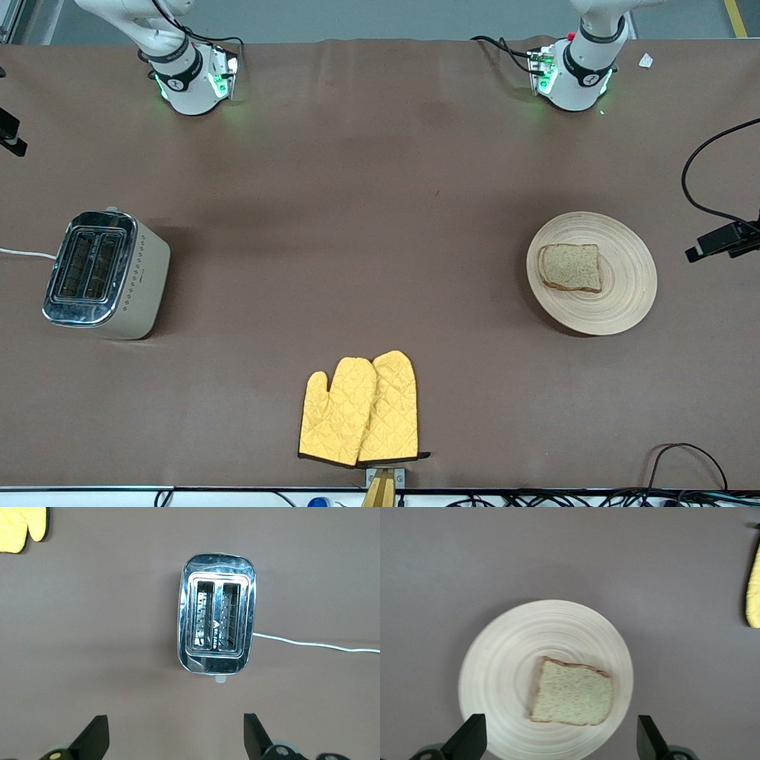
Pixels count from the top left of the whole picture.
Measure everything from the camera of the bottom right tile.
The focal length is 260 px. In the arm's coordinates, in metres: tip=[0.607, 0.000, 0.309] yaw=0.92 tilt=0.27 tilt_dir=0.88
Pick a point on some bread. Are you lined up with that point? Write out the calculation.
Bread: pixel (572, 693)
Where the gripper would land: (526, 652)
Offset right in the picture ≈ 0.078 m
Offset up in the picture ≈ -0.076 m
Picture right, in the arm's axes = (cos(yaw), sin(yaw)) = (cos(0.92), sin(0.92)) = (0.606, 0.796)
Picture up, in the arm's axes = (-sin(yaw), cos(yaw)) = (-0.796, 0.606)
Move = offset right · picture right + offset up · picture up = 0.078 · (0.606, 0.796) + (-0.076) · (-0.796, 0.606) = (0.108, 0.016) m
Goal = tip + move = (0.607, 0.000) + (0.108, 0.016) = (0.715, 0.016) m
Length of the move = √(0.108² + 0.016²) = 0.109 m
Lined up (within 0.02 m)? 0.109 ≥ 0.02, so no
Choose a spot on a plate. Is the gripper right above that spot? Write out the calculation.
Plate: pixel (503, 669)
Where the gripper would land: (526, 652)
Offset right in the picture ≈ -0.042 m
Offset up in the picture ≈ -0.027 m
Picture right, in the arm's axes = (cos(yaw), sin(yaw)) = (cos(0.92), sin(0.92)) = (0.606, 0.796)
Picture up, in the arm's axes = (-sin(yaw), cos(yaw)) = (-0.796, 0.606)
Move = offset right · picture right + offset up · picture up = -0.042 · (0.606, 0.796) + (-0.027) · (-0.796, 0.606) = (-0.004, -0.050) m
Goal = tip + move = (0.607, 0.000) + (-0.004, -0.050) = (0.603, -0.050) m
Length of the move = √((-0.004)² + (-0.050)²) = 0.050 m
Lined up (within 0.02 m)? 0.050 ≥ 0.02, so no
